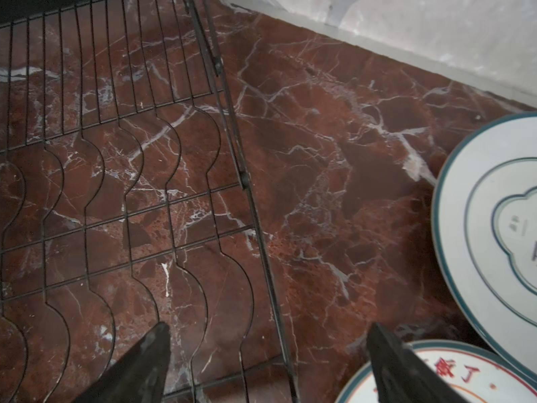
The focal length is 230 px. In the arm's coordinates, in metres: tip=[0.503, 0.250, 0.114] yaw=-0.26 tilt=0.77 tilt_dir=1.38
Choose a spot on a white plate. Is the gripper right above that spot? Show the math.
White plate: at (515, 210)
Spot straight below the gripper: (274, 308)
Offset right in the image ≈ 0.204 m
Offset up in the image ≈ 0.074 m
Image right, in the arm's axes = (cos(yaw), sin(yaw)) = (cos(-0.26), sin(-0.26)) = (0.966, -0.257)
Image up, in the arm's axes = (-sin(yaw), cos(yaw)) = (0.257, 0.966)
Move = offset right · image right + offset up · image up = 0.204 · (0.966, -0.257) + 0.074 · (0.257, 0.966) = (0.216, 0.019) m
New position = tip + move = (0.503, 0.250) + (0.216, 0.019) = (0.719, 0.269) m
Distance to move = √(0.216² + 0.019²) = 0.217 m
Lined up (within 0.02 m)? 0.217 ≥ 0.02, so no
